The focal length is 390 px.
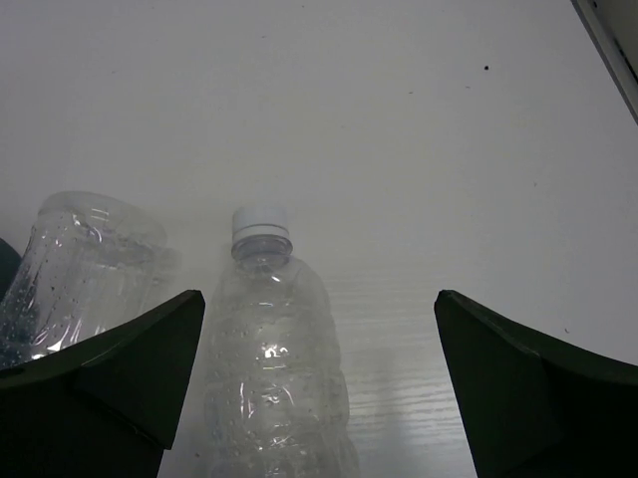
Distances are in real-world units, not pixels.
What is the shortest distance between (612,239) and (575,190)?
3.9 cm

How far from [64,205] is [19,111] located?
16.5cm

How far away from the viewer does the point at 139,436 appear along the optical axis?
0.10 metres

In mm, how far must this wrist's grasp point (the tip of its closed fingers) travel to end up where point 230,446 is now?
68

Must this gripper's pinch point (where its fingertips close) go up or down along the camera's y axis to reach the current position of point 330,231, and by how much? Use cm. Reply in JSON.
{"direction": "up", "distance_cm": 2.9}

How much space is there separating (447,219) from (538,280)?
65 mm

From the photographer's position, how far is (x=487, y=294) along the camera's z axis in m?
0.23

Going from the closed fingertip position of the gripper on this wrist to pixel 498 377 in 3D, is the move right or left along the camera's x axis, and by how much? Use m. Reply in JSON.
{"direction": "right", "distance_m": 0.047}

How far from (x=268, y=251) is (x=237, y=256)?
0.02m

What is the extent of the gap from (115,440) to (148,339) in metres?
0.03

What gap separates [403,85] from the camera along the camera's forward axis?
305mm

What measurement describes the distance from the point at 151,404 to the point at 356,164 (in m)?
0.20

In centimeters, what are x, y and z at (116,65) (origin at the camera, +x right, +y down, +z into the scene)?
(-17.1, -14.6, 31.5)

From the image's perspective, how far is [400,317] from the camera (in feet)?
0.73

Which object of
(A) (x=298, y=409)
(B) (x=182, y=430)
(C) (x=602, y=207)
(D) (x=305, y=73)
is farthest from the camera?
(D) (x=305, y=73)

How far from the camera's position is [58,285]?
182 mm

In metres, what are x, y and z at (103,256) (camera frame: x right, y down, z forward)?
(-0.113, 0.006, 0.197)

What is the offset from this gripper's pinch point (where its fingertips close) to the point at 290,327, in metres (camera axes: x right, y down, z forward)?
(-0.014, 0.017, 0.032)

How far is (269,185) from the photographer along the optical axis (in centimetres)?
26.3

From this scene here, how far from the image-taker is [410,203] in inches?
10.10

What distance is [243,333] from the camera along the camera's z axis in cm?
17.2

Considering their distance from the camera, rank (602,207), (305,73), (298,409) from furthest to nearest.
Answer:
(305,73)
(602,207)
(298,409)

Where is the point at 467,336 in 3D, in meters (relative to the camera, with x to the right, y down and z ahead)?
(0.043, 0.028, 0.120)

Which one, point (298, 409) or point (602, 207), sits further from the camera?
point (602, 207)

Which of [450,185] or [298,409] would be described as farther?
[450,185]

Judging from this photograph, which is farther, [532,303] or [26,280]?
[532,303]

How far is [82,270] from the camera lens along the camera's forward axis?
0.19 meters
